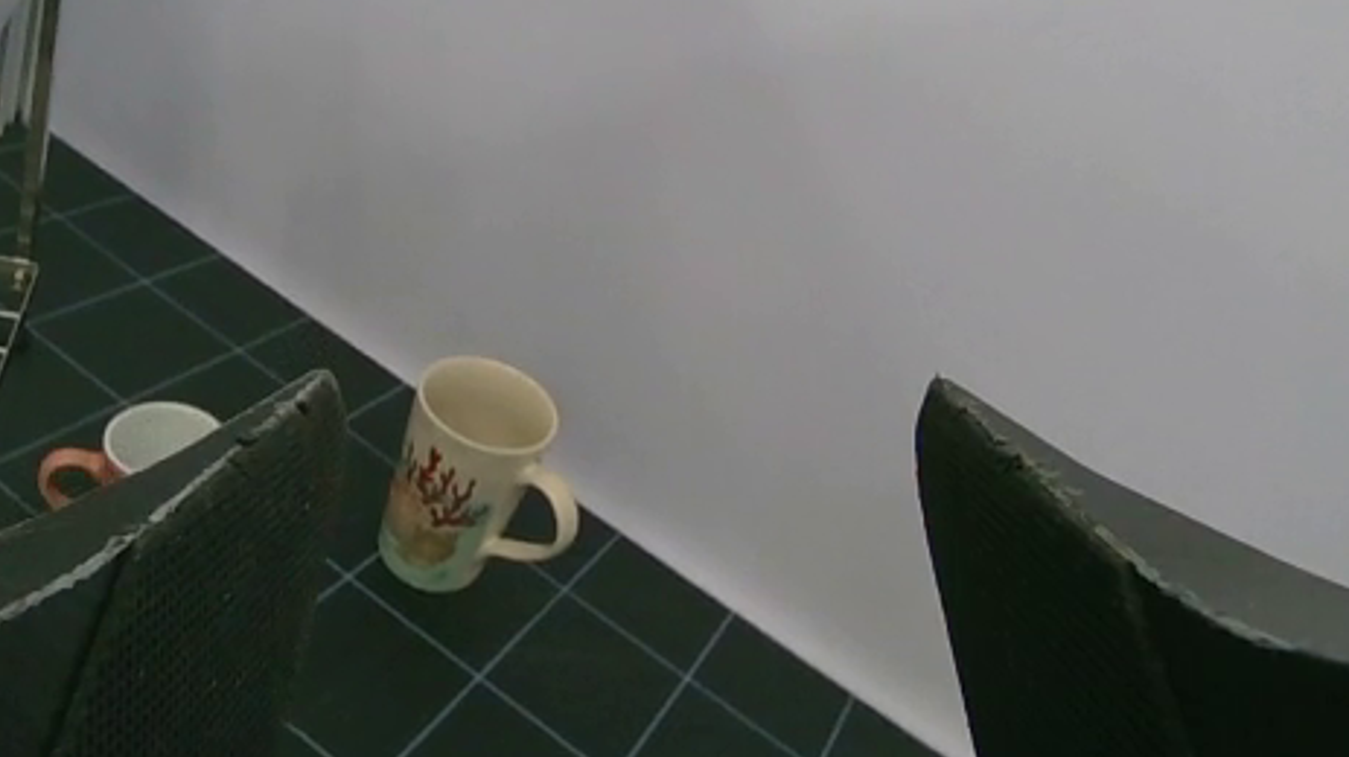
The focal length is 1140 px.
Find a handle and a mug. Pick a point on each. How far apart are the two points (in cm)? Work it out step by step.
Handle: pixel (537, 478), depth ≈ 71.5 cm
Mug: pixel (485, 423), depth ≈ 76.7 cm
Offset in the image plane ≈ 4.9 cm
Depth offset = 76.7 - 71.5 = 5.2 cm
Distance = √(offset in the image plane² + depth offset²) = √(4.9² + 5.2²) = 7.1 cm
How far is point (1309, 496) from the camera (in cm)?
68.4
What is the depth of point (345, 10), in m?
0.878
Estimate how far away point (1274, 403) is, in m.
0.678
